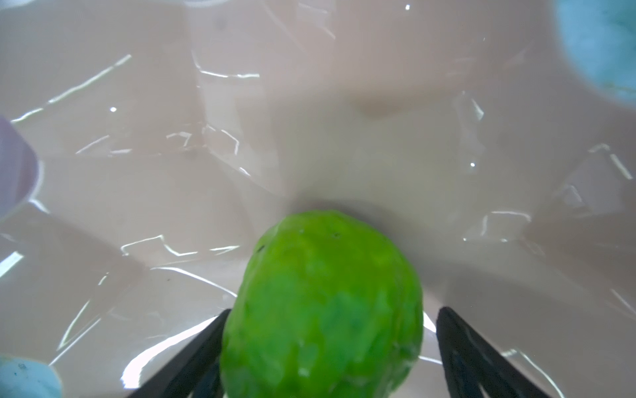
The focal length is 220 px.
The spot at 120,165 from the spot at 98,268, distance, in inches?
2.0in
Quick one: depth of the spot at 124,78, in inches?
3.1in
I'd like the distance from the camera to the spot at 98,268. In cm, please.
10.4cm
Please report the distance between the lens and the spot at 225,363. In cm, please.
6.7cm
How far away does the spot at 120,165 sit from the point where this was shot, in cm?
9.0cm
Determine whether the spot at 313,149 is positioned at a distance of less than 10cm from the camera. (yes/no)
yes
